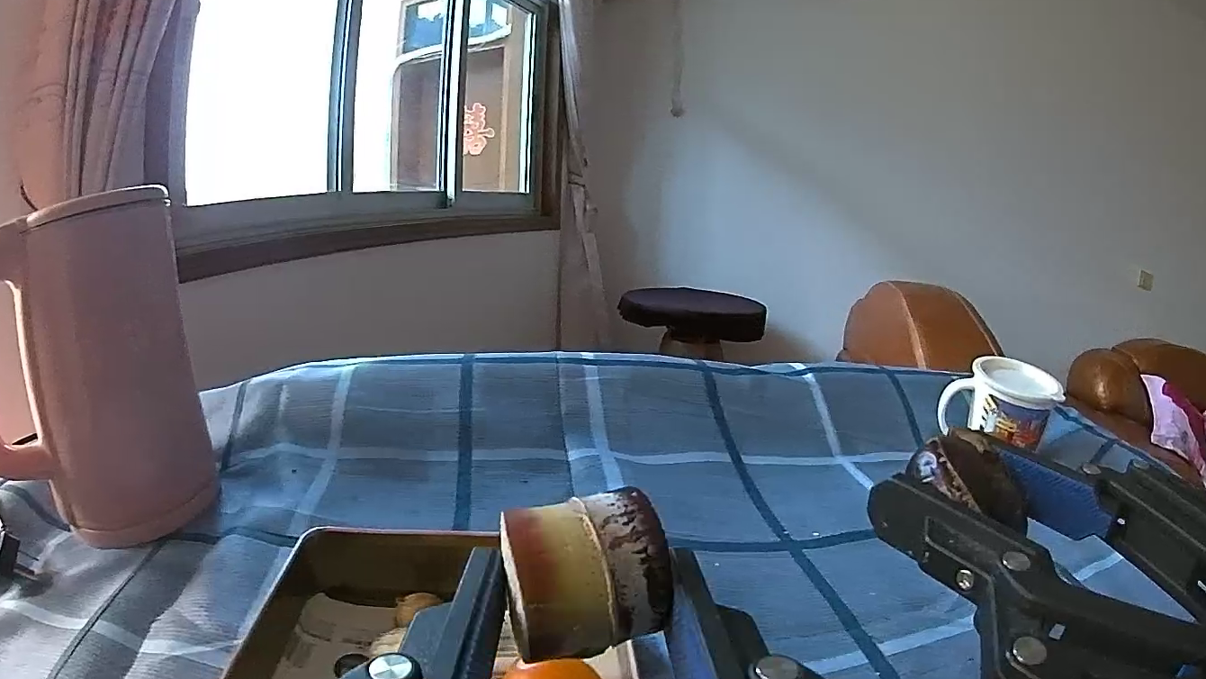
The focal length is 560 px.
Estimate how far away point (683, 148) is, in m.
2.377
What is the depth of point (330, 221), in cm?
130.5
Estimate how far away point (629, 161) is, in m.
2.499
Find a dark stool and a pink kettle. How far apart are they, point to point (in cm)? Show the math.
Dark stool: at (698, 317), depth ≈ 210.5 cm
Pink kettle: at (123, 455), depth ≈ 26.9 cm
Difference across the image ≈ 87.8 cm
Depth difference = 210.5 - 26.9 = 183.6 cm
Distance = √(difference across the image² + depth difference²) = √(87.8² + 183.6²) = 203.5 cm
